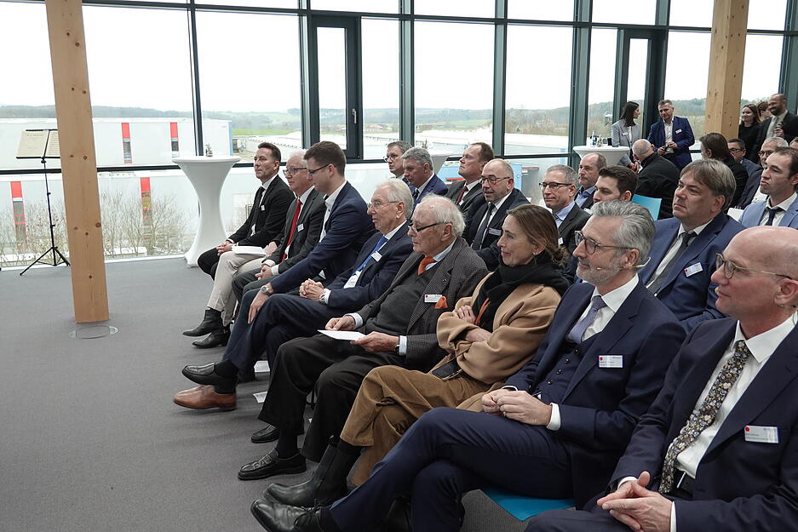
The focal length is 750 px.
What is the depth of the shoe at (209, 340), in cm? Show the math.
Opposite edges: (192, 346), (230, 332)
True span across the line of sight: about 27.4 cm
Span in pixels = sqrt((230 - 192)^2 + (346 - 332)^2) = 40 px
Distance from the camera = focal length * true span / span in pixels = 750 * 27.4 / 40 = 513.8 cm
